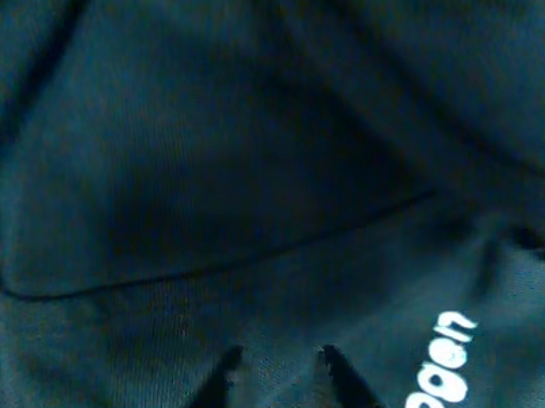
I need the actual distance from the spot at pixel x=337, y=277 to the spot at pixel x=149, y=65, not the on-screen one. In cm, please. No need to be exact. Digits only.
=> 8
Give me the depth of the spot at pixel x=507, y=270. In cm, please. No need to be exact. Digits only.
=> 13
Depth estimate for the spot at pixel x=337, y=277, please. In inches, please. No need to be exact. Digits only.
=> 5
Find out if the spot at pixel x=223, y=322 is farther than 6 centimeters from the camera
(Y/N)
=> Y.
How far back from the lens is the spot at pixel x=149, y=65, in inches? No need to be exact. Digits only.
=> 5
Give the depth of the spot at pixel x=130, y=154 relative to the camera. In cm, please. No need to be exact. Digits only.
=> 12
